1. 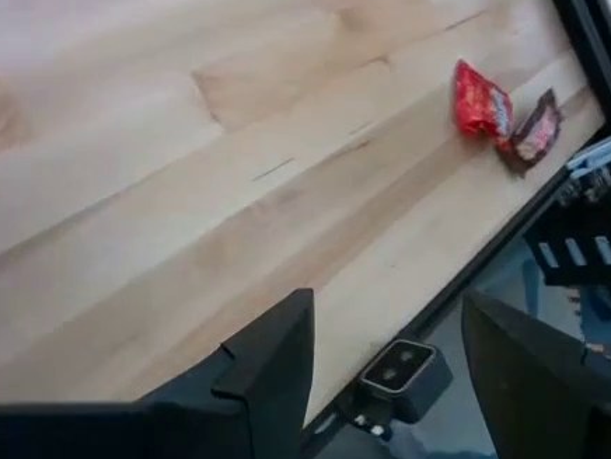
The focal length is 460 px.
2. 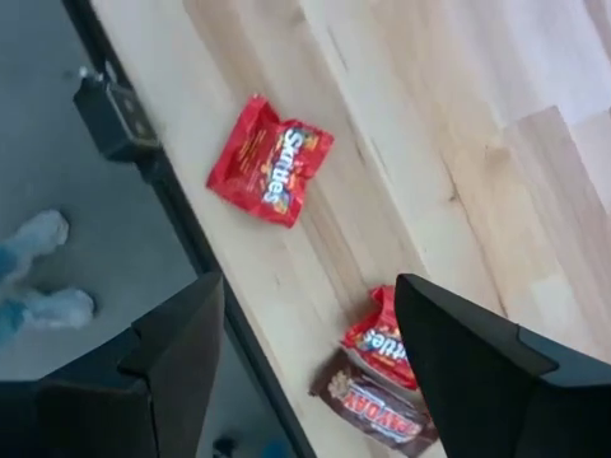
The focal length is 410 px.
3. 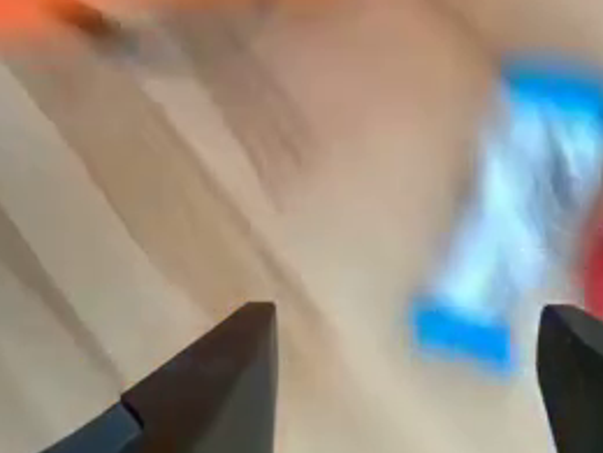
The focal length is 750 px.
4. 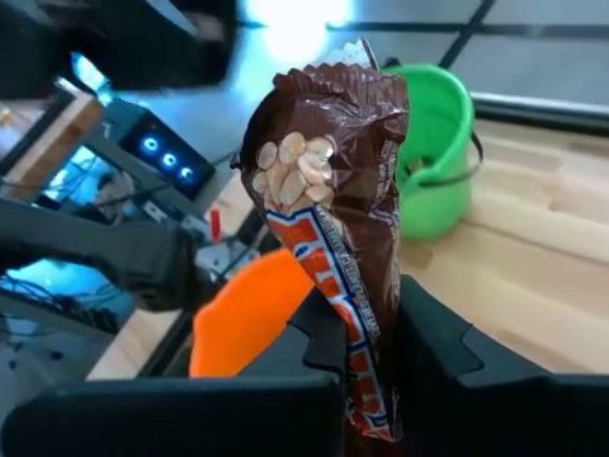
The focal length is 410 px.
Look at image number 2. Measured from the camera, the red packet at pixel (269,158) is 0.295m away.
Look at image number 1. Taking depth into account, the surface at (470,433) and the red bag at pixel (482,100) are 0.286m apart.
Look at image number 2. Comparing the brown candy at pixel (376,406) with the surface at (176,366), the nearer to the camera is the surface at (176,366).
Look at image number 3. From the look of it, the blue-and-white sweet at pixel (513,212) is 0.215m from the camera.
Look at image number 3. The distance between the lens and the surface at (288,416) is 0.273m.
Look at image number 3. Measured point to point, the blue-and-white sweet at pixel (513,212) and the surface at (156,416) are 0.162m apart.
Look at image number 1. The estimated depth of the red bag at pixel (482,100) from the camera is 0.395m.
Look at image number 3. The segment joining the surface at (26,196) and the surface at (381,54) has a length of 0.165m.
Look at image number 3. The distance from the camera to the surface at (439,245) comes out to 0.242m.
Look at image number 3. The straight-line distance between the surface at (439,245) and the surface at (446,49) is 0.062m.
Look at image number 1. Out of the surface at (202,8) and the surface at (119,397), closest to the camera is the surface at (119,397).
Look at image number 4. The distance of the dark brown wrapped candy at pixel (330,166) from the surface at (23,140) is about 1.633m.
